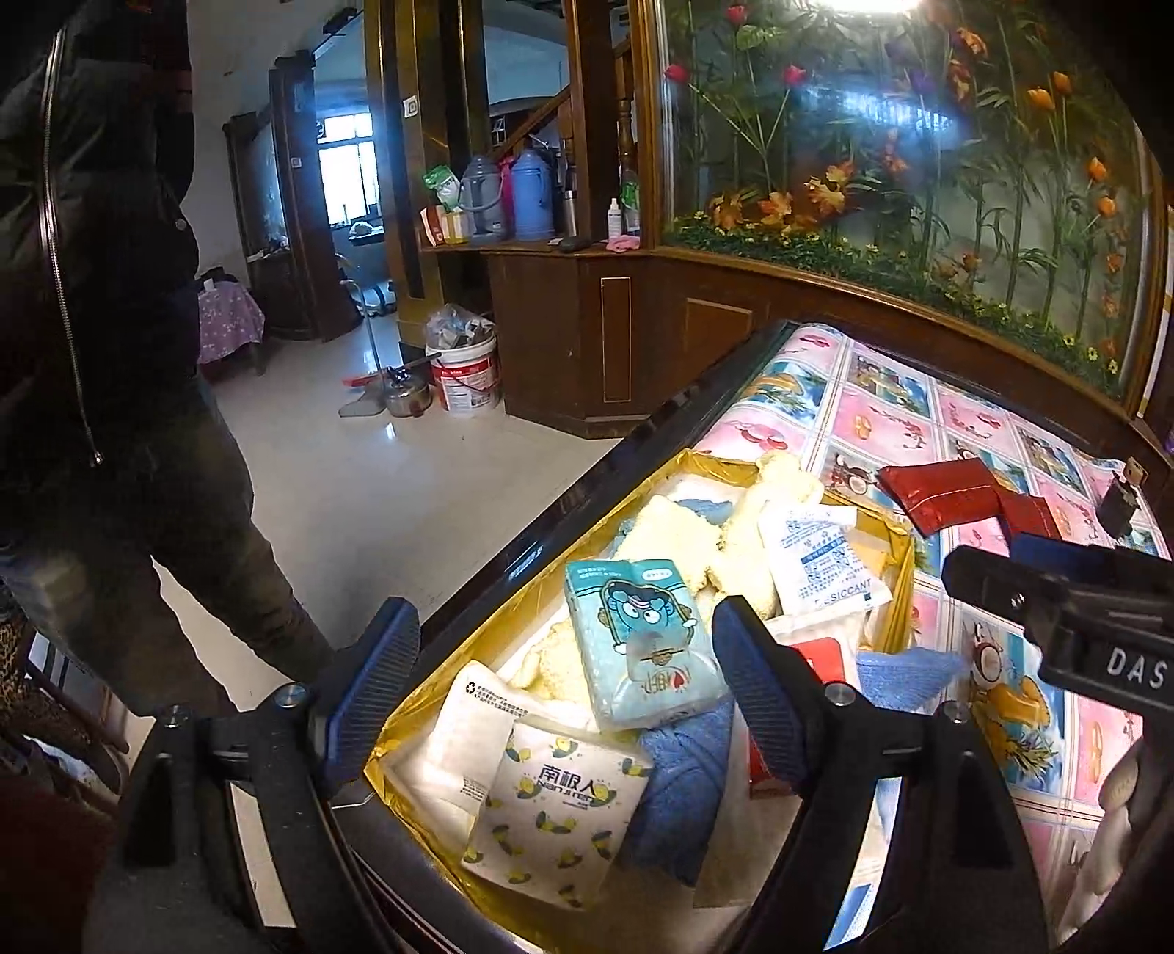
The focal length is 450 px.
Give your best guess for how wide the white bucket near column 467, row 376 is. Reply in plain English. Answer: I'd estimate 28.2 centimetres.
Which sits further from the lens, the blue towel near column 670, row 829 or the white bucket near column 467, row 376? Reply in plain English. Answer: Probably the white bucket.
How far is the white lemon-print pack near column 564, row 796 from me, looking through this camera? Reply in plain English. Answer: The depth is 13.1 centimetres.
